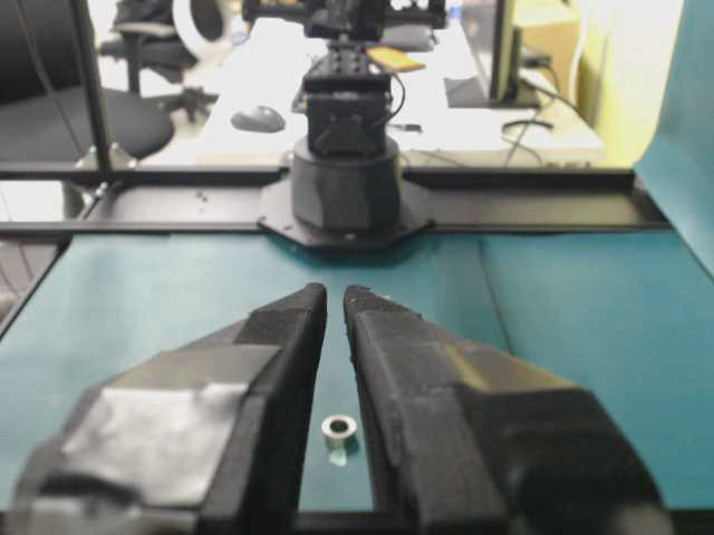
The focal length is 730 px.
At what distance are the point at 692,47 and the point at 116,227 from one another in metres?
0.56

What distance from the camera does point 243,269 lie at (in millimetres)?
655

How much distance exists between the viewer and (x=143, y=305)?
0.60m

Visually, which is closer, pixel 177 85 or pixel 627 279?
pixel 627 279

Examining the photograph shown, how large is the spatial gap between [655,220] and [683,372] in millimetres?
260

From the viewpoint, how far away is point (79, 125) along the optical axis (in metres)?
1.48

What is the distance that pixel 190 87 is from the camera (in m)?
2.42

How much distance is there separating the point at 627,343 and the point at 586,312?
48 mm

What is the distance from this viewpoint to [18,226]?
0.71 meters

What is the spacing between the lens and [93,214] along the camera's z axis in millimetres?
744

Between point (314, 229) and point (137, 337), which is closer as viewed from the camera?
point (137, 337)

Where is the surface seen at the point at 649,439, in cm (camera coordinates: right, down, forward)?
(20.1, 10.9, 48.9)

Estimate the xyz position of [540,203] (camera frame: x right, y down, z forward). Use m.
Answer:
(0.205, -0.081, 0.789)

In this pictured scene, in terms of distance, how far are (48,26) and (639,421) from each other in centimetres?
157.8

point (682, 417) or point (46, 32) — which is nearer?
point (682, 417)

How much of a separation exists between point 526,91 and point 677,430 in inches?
34.20

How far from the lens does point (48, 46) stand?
1.65m

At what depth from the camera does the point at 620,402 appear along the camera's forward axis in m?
0.52

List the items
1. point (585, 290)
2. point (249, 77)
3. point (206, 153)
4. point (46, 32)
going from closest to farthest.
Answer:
point (585, 290) < point (206, 153) < point (249, 77) < point (46, 32)

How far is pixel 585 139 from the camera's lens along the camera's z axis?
107.0 centimetres

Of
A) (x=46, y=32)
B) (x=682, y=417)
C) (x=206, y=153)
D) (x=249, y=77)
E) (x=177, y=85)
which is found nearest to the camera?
(x=682, y=417)

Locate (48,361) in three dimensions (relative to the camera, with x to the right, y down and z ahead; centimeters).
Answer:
(-22.2, 6.2, 53.1)

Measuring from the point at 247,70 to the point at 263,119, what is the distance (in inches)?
10.73
